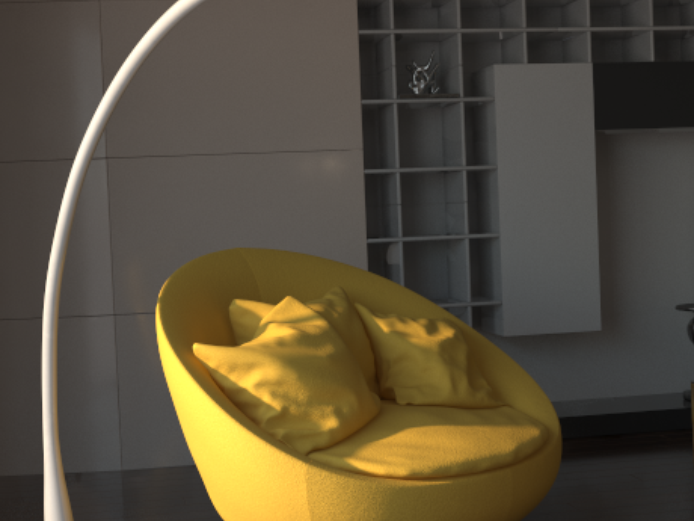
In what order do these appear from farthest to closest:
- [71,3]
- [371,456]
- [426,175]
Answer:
[426,175]
[71,3]
[371,456]

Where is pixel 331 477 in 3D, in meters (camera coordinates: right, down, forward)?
(-0.04, 0.61, 3.71)

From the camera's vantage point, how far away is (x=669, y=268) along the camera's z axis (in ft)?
22.4

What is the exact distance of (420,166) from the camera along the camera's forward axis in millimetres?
6536

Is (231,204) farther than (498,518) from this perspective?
Yes

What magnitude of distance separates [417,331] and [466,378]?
0.25 metres

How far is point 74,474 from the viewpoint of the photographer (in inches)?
232

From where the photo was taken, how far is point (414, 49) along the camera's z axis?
6512 mm

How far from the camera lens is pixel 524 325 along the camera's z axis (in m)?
6.28

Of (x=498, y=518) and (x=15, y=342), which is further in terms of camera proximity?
(x=15, y=342)

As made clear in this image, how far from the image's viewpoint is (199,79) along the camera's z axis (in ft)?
19.6

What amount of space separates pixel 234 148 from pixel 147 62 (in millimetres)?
541

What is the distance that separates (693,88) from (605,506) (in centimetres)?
244

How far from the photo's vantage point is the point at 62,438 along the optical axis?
5.94 metres

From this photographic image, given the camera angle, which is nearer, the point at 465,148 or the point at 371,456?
the point at 371,456

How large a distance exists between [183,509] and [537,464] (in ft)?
5.11

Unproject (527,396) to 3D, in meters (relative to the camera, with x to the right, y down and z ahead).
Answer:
(0.64, 0.49, 4.73)

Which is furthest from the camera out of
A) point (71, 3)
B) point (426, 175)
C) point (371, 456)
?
point (426, 175)

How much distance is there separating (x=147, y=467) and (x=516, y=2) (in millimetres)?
2773

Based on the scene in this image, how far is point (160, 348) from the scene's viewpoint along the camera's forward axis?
13.2ft

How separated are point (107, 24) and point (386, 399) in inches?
90.5

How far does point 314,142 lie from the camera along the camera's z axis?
6.07 m

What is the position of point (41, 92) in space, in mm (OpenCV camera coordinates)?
(-1346, -739, 5881)
